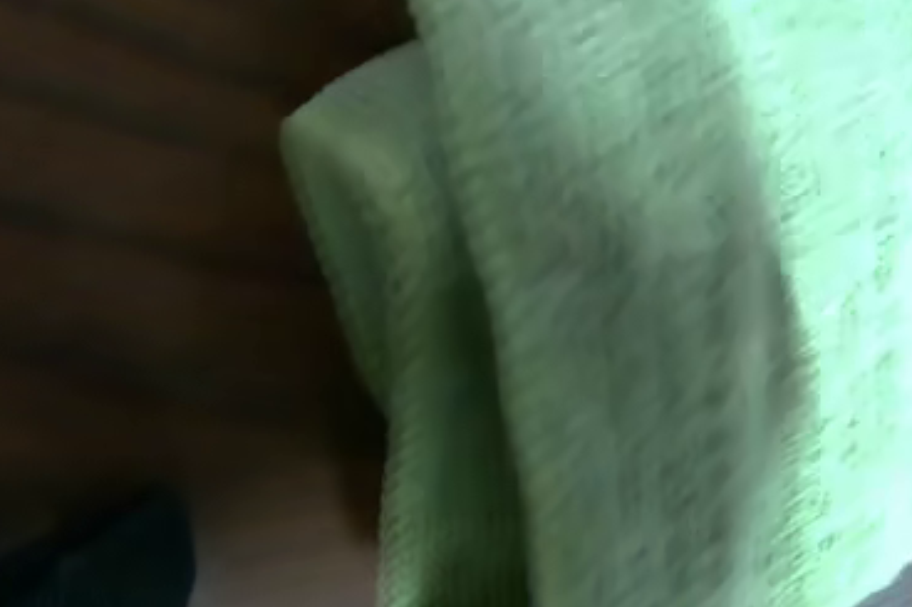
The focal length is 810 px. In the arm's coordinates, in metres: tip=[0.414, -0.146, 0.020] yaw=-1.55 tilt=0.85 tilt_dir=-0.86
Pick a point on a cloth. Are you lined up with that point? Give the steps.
Cloth: at (655, 187)
Where the gripper would land if lowered straight down: (541, 531)
Offset right in the image ≈ 0.013 m
Offset up in the image ≈ 0.041 m
Image right, in the arm's axes = (cos(yaw), sin(yaw)) = (cos(-1.55), sin(-1.55)) = (0.021, -1.000)
Image up, in the arm's axes = (-sin(yaw), cos(yaw)) = (1.000, 0.021)
Move = offset right · image right + offset up · image up = 0.013 · (0.021, -1.000) + 0.041 · (1.000, 0.021) = (0.041, -0.012) m
Target = tip + move = (0.414, -0.146) + (0.041, -0.012) = (0.455, -0.158) m
Distance to move = √(0.041² + (-0.012)²) = 0.043 m
Lined up (within 0.02 m)? 0.043 ≥ 0.02, so no
